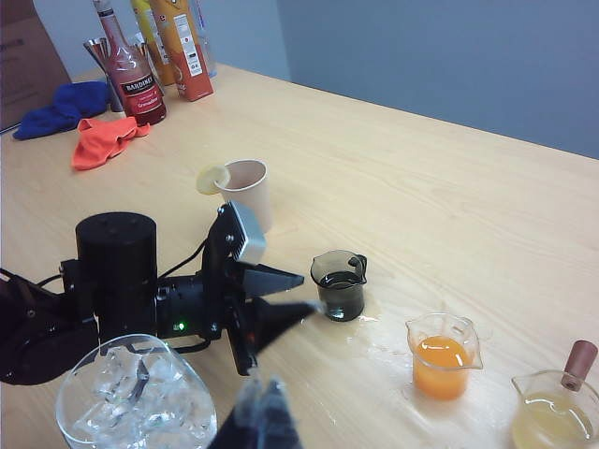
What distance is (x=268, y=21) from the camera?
237.5 centimetres

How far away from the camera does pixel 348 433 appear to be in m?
0.386

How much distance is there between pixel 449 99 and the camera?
190.0 centimetres

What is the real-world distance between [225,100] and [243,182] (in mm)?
476

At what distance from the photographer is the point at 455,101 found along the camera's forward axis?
6.188 ft

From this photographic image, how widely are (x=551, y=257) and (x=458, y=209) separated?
0.133 m

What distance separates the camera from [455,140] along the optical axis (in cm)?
72.9

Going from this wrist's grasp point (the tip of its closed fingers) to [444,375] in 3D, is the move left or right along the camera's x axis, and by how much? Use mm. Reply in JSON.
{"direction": "right", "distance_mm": 130}

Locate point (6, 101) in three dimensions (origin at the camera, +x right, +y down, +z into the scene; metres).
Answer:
(-0.709, -0.289, 1.010)

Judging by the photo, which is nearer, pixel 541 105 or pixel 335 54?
pixel 541 105

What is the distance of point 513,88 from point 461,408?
1.596 m

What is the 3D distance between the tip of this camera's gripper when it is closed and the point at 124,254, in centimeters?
27.1

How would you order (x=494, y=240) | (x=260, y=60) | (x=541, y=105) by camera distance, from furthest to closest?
(x=260, y=60), (x=541, y=105), (x=494, y=240)

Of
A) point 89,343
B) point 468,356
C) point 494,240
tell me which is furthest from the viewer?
point 494,240

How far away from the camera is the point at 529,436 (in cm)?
34.8

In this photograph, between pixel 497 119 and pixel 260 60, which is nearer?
pixel 497 119

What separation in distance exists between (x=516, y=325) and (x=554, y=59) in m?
1.412

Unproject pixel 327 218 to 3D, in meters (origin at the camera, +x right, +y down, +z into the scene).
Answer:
(0.033, -0.007, 0.623)

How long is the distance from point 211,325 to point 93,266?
0.113 m

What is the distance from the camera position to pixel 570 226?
1.764ft

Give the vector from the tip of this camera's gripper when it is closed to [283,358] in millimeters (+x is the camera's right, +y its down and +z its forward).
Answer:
(-14, 107, 358)

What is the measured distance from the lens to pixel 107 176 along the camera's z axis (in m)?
0.813

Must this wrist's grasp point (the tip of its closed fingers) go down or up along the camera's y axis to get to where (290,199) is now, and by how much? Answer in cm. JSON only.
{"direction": "up", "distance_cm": 7.4}

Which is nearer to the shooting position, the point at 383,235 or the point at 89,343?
the point at 89,343

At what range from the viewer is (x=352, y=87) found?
2313mm

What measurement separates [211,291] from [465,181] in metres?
0.431

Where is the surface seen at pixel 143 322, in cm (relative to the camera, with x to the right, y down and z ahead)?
(-13.8, 8.5, 36.7)
